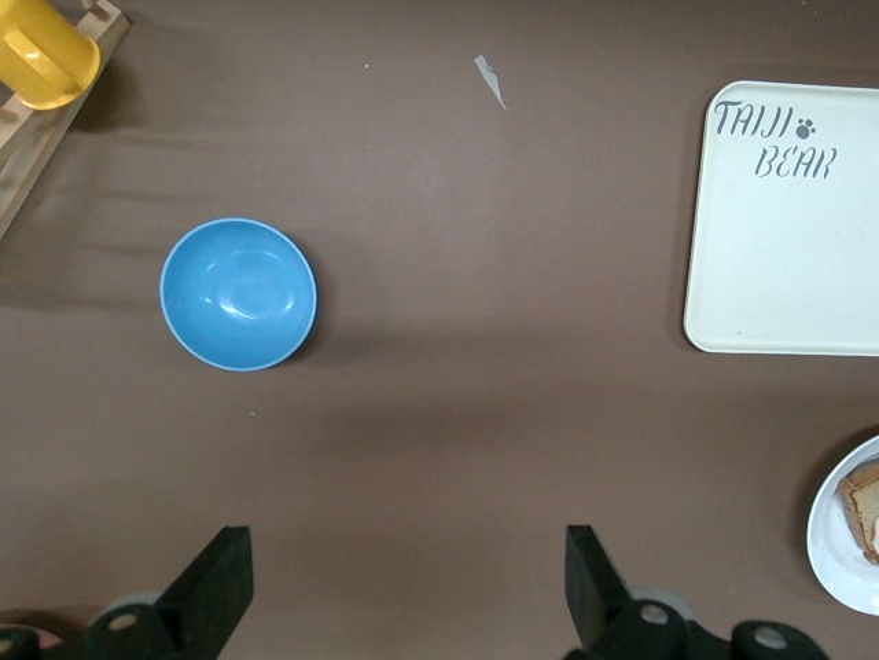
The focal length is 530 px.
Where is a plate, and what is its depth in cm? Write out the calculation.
Location: (786, 230)
Edge pixels: (781, 84), (781, 352)
Apparent span = 352 - 84 = 268 px
Actual span ≈ 26.8 cm
Distance = focal length * actual span / apparent span = 530 * 26.8 / 268 = 53.0 cm
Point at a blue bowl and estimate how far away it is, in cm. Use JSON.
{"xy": [236, 288], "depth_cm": 50.4}
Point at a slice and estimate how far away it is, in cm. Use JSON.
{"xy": [859, 488], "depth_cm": 55.2}
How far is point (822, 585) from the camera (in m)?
0.613
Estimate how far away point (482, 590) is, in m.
0.586
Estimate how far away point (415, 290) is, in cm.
52.7
